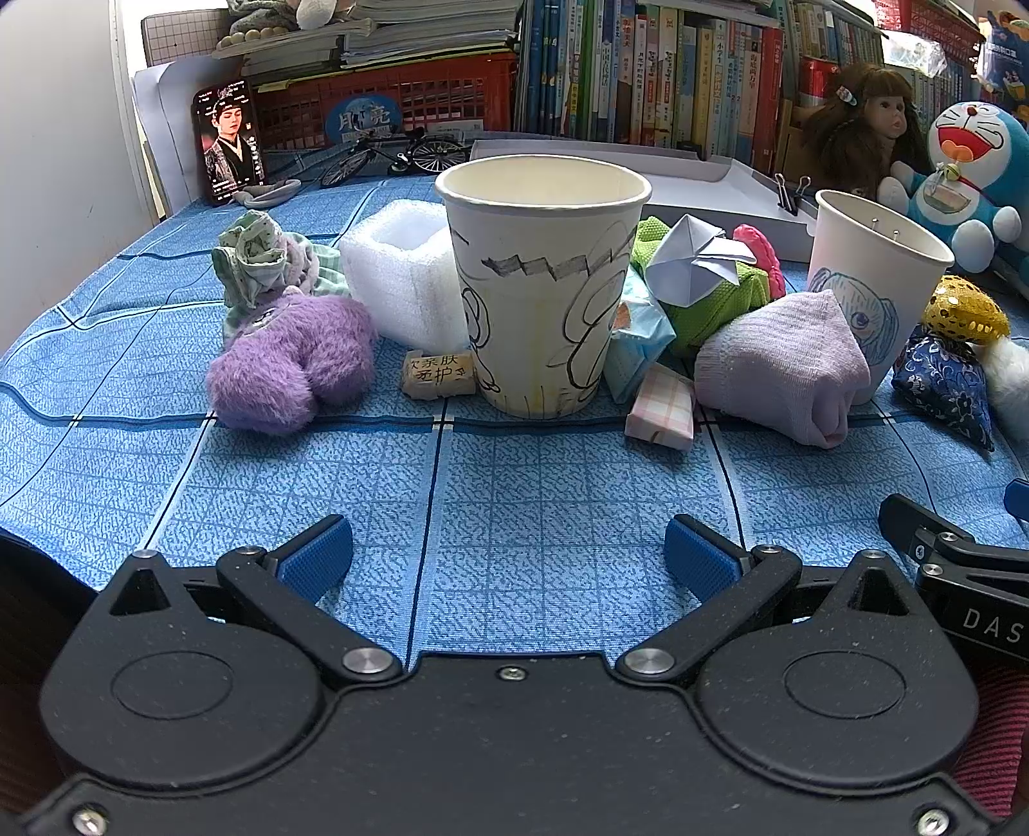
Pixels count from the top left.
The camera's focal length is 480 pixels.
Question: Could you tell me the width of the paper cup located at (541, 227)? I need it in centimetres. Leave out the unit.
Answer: 5.8

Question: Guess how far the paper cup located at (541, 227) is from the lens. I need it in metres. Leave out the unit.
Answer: 0.133

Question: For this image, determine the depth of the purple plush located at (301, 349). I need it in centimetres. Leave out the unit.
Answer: 18.5

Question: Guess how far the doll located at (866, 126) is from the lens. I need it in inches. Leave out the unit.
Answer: 15.9

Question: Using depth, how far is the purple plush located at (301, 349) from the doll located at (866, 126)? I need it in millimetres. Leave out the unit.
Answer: 665

